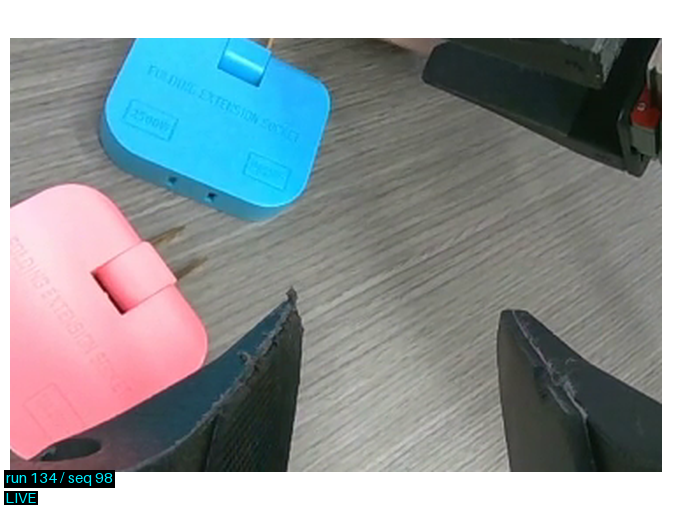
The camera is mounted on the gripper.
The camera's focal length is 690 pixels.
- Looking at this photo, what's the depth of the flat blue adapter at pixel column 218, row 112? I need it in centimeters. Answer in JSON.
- {"answer_cm": 22.0}
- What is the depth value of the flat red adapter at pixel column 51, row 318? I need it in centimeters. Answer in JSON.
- {"answer_cm": 18.1}
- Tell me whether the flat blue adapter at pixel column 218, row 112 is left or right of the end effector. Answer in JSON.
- {"answer": "left"}
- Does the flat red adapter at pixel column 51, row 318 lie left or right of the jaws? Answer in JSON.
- {"answer": "left"}
